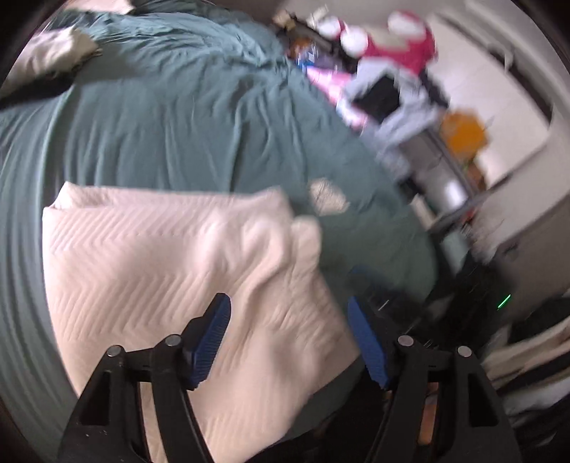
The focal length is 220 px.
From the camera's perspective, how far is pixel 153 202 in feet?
0.62

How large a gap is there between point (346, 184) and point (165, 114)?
406mm

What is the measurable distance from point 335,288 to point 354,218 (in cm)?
18.2

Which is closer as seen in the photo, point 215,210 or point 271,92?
point 215,210

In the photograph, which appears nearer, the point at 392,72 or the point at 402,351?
the point at 402,351

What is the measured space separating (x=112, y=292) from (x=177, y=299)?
0.185 ft

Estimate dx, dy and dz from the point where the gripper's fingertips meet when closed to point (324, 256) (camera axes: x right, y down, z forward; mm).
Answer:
(56, -7, 201)

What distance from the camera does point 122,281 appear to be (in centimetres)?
13.0

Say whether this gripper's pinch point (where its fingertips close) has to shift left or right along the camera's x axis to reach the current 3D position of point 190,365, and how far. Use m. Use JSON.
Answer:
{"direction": "left", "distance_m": 0.034}

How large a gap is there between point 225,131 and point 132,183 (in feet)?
0.65

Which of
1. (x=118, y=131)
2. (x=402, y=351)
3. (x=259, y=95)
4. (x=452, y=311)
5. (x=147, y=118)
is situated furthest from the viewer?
(x=259, y=95)

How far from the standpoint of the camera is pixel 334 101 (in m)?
0.88

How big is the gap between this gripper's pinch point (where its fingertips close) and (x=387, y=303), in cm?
9.8

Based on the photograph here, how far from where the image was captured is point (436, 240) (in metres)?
0.69

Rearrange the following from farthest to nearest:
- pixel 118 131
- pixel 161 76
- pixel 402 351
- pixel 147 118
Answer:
pixel 161 76
pixel 147 118
pixel 118 131
pixel 402 351

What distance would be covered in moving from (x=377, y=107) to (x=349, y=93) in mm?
129

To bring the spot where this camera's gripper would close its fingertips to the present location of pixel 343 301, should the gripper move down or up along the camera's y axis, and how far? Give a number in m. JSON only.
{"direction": "down", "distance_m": 0.059}

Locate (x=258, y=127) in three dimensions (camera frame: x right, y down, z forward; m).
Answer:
(-0.060, -0.228, 0.403)

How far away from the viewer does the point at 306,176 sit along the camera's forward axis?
1.344 feet

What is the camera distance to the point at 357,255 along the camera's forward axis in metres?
0.39

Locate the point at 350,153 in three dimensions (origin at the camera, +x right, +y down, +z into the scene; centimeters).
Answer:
(17.8, -24.4, 57.1)

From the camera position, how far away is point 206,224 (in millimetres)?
199

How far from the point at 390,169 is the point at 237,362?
2.771ft

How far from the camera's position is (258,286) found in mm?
203

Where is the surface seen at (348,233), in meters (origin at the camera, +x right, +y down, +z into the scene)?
(0.115, -0.010, 0.401)

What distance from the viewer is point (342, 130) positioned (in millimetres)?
624

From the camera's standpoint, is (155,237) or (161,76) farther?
(161,76)
